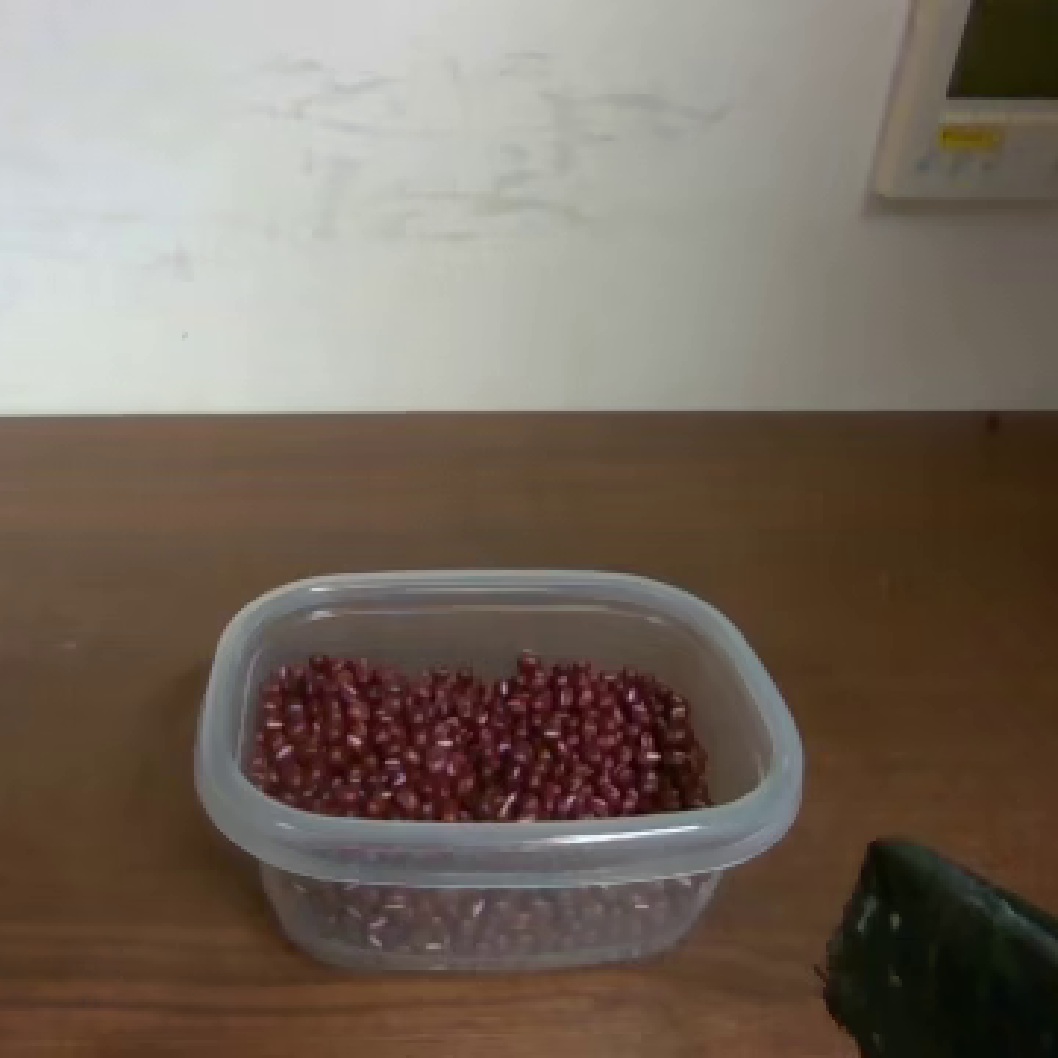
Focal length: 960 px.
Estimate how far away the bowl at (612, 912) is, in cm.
24.4
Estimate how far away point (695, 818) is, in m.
0.226
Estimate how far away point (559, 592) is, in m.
0.317
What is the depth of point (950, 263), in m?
0.600
